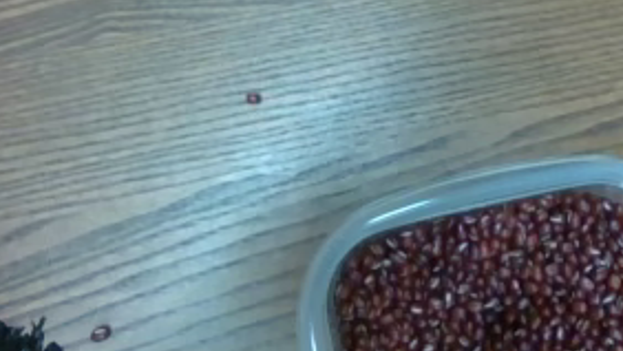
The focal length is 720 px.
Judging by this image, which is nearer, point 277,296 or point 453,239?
point 453,239

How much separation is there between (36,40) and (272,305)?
16.7 centimetres

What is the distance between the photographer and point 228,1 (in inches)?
13.64

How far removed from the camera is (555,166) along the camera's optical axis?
271mm

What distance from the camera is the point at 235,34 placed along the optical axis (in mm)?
346

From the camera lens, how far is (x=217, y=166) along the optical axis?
34.4 cm

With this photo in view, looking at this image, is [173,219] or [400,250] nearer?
[400,250]

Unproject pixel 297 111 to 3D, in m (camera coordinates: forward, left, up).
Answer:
(0.344, 0.006, 0.031)

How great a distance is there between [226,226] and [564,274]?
15.4 centimetres

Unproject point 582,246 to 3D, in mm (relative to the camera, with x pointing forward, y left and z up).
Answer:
(301, -117, -30)

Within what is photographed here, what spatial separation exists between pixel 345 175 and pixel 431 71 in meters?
0.07

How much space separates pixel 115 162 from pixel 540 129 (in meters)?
0.20

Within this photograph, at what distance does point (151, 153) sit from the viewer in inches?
13.58

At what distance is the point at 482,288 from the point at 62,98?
21.2cm

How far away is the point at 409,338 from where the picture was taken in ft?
1.02

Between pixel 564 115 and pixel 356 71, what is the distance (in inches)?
4.11

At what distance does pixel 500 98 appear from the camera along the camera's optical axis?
342 mm

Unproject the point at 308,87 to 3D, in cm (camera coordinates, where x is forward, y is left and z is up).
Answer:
(34.4, 0.1, 4.3)

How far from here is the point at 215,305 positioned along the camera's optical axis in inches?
13.47

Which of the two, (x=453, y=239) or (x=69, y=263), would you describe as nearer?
(x=453, y=239)

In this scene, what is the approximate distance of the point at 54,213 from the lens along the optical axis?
0.34 meters
